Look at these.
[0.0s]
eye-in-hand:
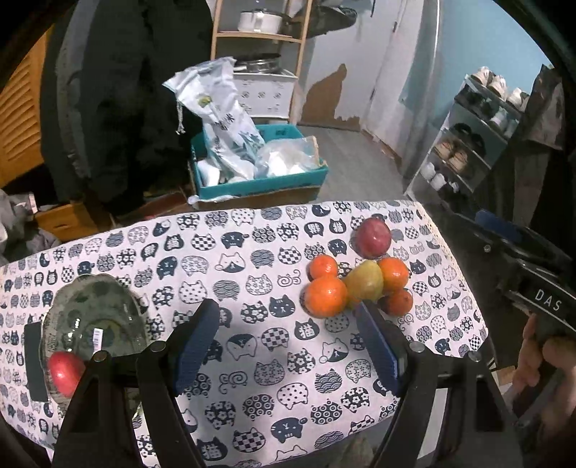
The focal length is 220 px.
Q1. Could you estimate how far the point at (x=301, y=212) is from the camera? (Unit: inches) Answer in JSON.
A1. {"answer_in": 16.7}

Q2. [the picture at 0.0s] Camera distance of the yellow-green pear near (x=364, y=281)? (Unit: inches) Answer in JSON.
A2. {"answer_in": 12.4}

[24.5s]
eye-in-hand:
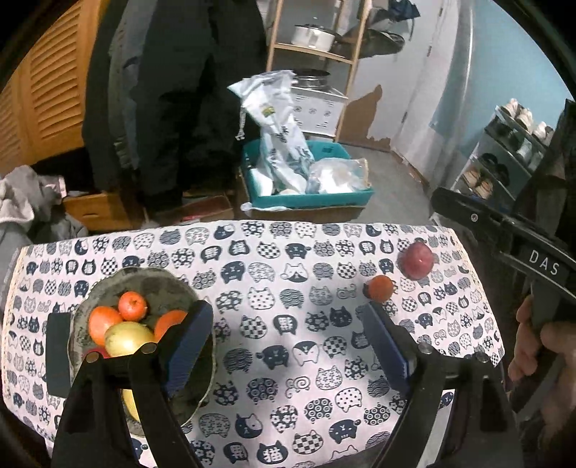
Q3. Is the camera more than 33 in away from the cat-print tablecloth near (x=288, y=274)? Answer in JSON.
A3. {"answer": false}

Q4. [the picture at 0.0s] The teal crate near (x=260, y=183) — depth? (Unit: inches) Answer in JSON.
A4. {"answer_in": 20.3}

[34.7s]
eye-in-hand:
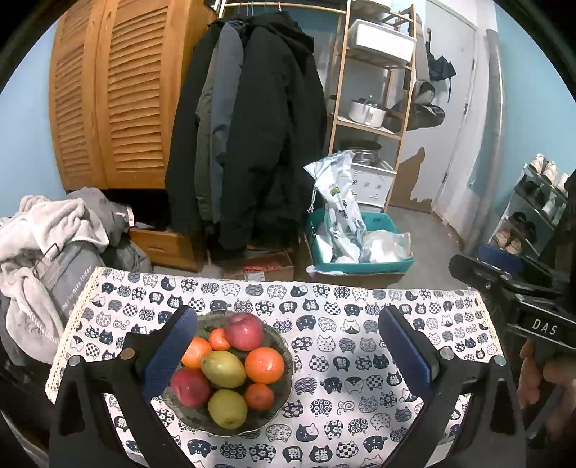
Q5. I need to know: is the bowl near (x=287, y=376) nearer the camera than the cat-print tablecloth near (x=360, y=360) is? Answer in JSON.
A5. {"answer": true}

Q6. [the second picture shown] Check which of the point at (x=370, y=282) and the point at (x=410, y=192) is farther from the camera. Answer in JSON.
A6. {"answer": "point at (x=410, y=192)"}

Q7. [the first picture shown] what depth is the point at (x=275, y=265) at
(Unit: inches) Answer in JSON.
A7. {"answer_in": 14.4}

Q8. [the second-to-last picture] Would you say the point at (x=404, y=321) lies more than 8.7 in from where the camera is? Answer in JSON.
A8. {"answer": true}

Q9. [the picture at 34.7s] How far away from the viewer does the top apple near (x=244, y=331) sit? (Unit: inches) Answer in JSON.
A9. {"answer_in": 13.6}

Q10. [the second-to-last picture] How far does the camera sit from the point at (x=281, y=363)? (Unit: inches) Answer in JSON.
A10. {"answer_in": 10.2}

